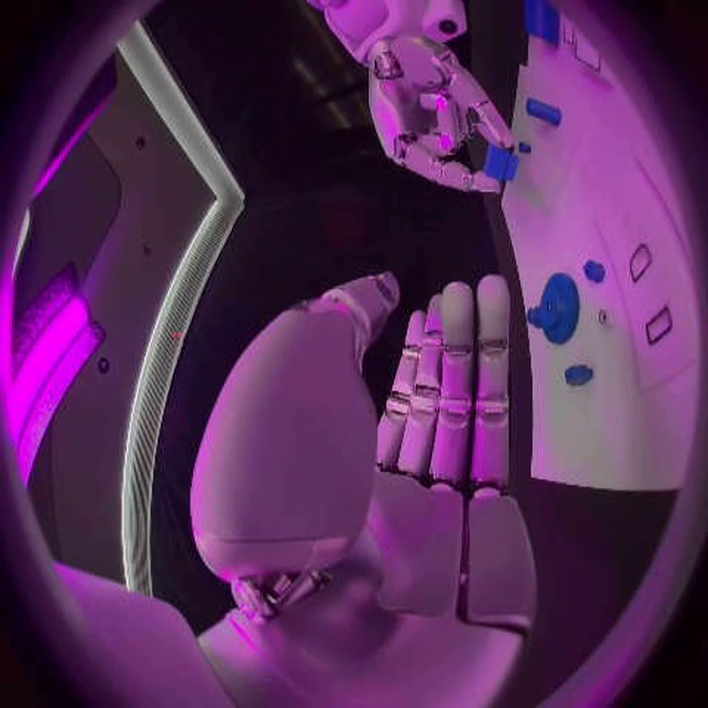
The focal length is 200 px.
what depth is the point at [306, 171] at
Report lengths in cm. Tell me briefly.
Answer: The point at [306, 171] has a depth from the camera of 126 cm.
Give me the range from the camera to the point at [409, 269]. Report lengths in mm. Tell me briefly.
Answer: From the viewpoint of this photo, the point at [409, 269] is 749 mm away.
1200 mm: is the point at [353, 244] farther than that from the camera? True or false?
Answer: False
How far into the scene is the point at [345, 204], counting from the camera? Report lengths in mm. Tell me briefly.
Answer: The point at [345, 204] sits 992 mm from the camera.
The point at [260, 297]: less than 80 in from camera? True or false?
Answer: True
